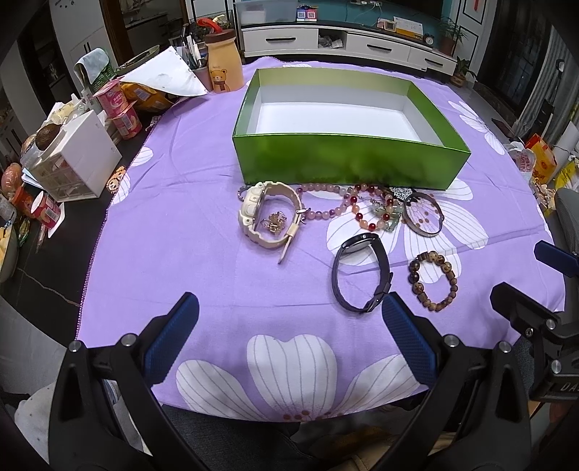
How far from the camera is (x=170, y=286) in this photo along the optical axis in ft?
0.658

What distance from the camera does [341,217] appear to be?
23.7cm

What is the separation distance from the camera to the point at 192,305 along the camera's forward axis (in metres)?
0.099

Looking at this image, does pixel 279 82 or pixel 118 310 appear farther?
pixel 279 82

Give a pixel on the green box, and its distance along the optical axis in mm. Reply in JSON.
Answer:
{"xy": [347, 165], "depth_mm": 228}

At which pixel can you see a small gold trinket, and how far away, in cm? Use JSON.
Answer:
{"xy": [276, 221], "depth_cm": 22.5}

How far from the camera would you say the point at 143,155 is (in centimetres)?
30.3

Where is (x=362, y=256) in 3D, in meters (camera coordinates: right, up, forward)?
(0.073, -0.027, 0.214)

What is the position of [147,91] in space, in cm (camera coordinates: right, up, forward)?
(-27.0, 26.4, 29.9)

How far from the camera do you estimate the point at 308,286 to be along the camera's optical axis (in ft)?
0.660

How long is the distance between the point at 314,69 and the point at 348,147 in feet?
0.667

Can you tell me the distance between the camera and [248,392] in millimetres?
152

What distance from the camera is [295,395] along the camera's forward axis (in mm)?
151

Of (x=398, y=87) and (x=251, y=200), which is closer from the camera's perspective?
(x=251, y=200)

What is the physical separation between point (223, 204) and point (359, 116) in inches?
10.69

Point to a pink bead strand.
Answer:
[326,208]

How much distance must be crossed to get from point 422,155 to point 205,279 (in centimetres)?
26.5

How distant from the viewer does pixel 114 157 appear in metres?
0.295

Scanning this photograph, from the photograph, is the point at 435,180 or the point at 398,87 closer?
the point at 435,180

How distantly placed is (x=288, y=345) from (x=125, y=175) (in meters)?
0.342
